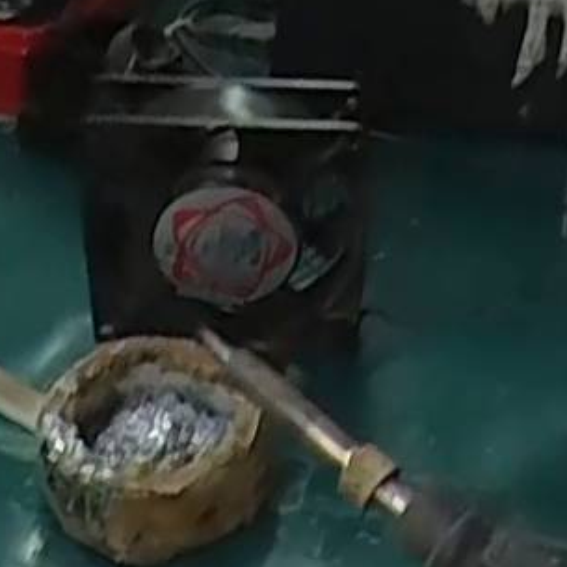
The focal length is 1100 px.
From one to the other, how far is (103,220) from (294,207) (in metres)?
0.08

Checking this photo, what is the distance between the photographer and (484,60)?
0.64m

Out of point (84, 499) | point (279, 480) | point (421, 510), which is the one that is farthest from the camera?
point (279, 480)

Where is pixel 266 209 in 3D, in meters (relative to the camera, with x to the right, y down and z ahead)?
(-0.007, -0.031, 0.460)

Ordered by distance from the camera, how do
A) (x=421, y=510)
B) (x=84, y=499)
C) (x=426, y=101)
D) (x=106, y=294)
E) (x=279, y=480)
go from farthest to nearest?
(x=426, y=101), (x=106, y=294), (x=279, y=480), (x=84, y=499), (x=421, y=510)

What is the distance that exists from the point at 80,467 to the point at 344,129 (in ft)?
0.54

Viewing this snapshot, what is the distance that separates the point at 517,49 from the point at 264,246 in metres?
0.24

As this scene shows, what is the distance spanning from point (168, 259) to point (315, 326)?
2.86 inches

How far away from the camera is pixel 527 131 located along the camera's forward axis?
667 mm

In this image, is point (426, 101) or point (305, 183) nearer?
point (305, 183)

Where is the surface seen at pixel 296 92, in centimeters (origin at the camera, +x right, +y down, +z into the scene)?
(0.6, -8.1, 46.6)

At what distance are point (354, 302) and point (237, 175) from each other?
0.284 feet

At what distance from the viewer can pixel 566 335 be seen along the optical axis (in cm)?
53.3

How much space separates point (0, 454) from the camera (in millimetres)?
456

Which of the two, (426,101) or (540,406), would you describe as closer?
(540,406)

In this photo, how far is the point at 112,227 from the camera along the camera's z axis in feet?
1.59

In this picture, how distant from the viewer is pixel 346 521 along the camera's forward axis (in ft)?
1.42

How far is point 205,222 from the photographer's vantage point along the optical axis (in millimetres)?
466

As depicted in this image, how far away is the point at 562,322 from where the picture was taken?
1.755ft

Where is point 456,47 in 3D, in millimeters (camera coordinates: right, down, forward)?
(102, -139, 646)

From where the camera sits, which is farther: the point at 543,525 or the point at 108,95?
the point at 108,95

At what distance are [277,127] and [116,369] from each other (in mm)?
116

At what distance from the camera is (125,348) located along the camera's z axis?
0.45 meters
